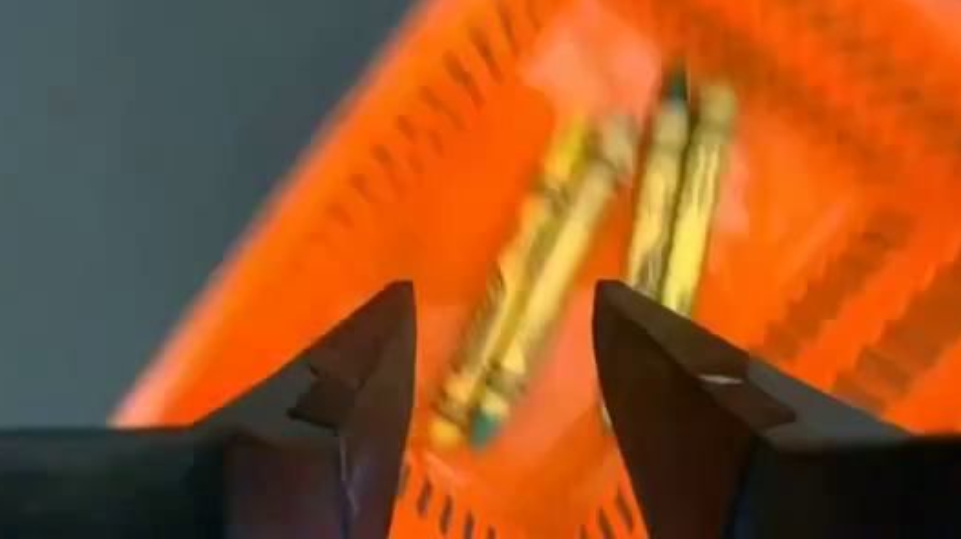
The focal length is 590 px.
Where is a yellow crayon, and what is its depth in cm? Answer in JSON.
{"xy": [543, 207], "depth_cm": 14.1}
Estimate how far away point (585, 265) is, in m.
0.147
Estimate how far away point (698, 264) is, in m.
0.141
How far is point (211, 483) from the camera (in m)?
0.036
